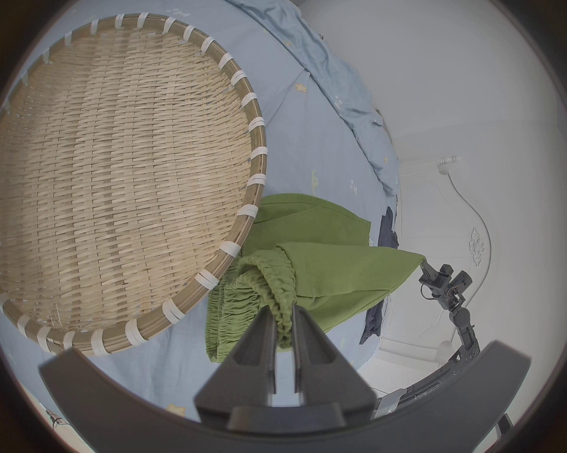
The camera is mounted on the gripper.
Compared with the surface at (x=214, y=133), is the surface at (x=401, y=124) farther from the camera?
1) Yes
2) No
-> 1
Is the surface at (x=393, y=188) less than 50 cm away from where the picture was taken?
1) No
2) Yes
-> 1
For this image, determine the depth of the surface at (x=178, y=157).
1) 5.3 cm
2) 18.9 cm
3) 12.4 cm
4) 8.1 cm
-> 3
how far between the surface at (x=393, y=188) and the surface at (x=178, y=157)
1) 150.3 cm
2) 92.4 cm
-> 2
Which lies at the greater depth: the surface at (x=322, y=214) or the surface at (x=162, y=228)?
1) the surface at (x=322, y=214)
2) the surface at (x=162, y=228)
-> 1
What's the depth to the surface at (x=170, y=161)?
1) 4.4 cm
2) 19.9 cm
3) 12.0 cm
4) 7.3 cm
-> 3
